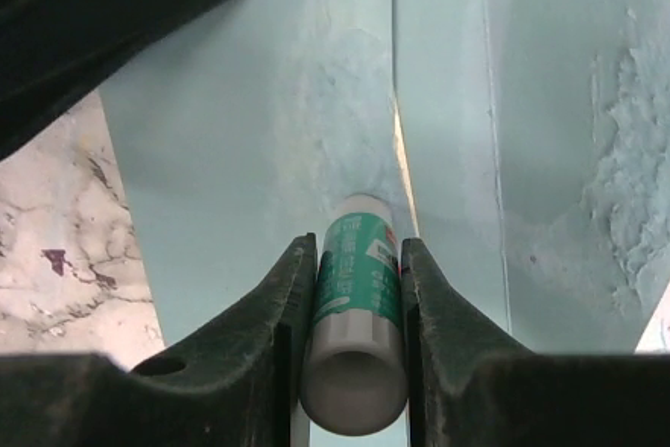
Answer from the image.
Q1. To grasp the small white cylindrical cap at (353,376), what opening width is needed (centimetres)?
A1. 1.7 cm

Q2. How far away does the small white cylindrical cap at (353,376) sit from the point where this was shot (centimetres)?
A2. 10.2 cm

